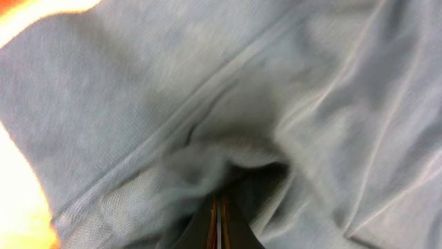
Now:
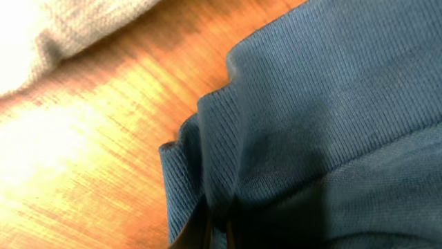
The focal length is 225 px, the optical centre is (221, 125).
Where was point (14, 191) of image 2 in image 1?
out of view
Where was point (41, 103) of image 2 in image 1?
out of view
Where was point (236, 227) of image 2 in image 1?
on the gripper
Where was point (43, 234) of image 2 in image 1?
out of view
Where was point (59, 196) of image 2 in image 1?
out of view
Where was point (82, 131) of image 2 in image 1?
out of view
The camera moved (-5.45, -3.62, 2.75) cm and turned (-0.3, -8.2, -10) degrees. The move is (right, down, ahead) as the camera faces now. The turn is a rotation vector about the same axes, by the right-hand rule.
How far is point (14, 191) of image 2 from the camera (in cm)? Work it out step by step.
In image 1: out of view, so can't triangulate
Depth by eye ≈ 9.1 cm
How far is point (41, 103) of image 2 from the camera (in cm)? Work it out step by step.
In image 1: out of view, so can't triangulate
Depth by eye ≈ 8.3 cm
